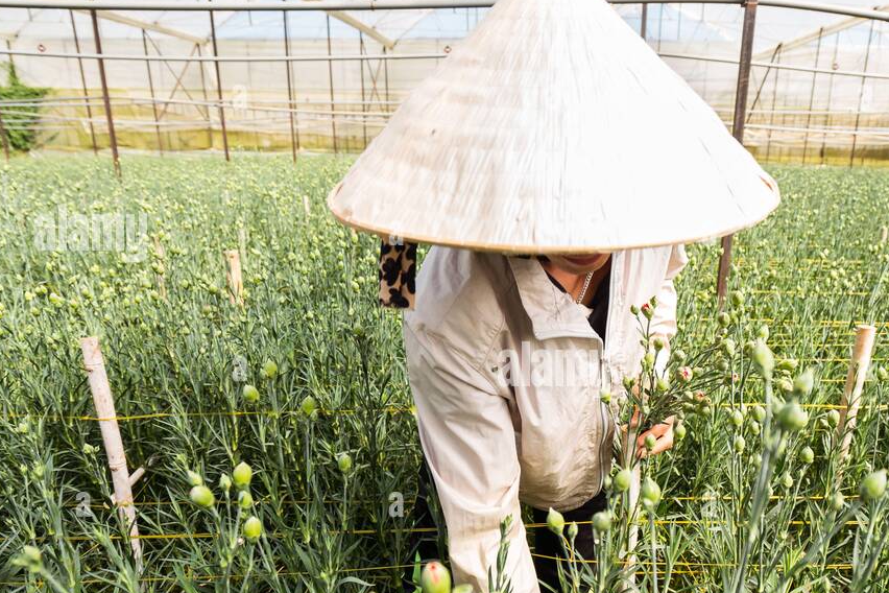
Input: Say the depth of the conical hat @ (x=553, y=141).
1) 161 centimetres
2) 354 centimetres
3) 74 centimetres
4) 775 centimetres
Output: 3
Input: Okay, the jacket zipper versus the jacket sleeve @ (x=480, y=501): which one's closer to the camera?
1) the jacket sleeve
2) the jacket zipper
Output: 1
